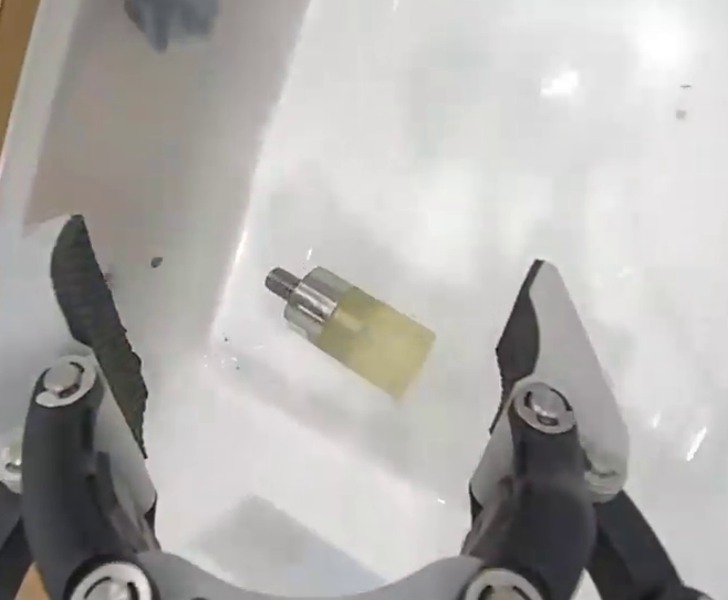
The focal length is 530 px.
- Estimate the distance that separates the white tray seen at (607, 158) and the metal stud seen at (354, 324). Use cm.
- Somewhere around 9.5 cm.
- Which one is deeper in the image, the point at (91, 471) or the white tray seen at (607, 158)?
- The white tray seen at (607, 158) is more distant.
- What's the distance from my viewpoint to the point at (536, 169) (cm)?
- Maybe 17.2 cm.
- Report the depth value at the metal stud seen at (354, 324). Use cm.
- That's 18.5 cm.
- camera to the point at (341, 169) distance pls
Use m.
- Close to 0.190 m.
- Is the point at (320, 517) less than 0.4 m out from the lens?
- yes
